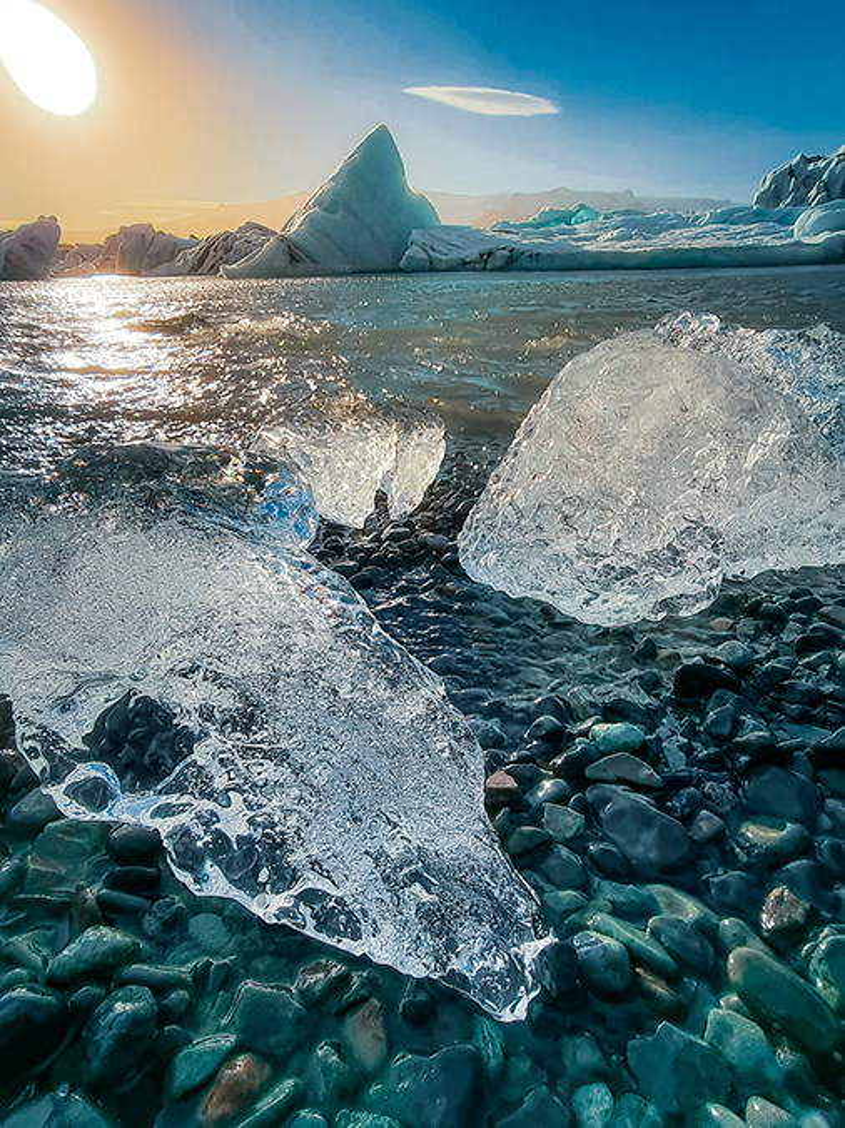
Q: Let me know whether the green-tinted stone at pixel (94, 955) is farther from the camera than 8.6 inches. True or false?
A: true
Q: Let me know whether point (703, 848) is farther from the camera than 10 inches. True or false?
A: true
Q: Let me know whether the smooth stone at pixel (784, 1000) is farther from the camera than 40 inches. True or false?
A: false
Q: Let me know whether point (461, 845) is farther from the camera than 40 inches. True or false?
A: false
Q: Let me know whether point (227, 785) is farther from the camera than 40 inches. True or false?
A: false
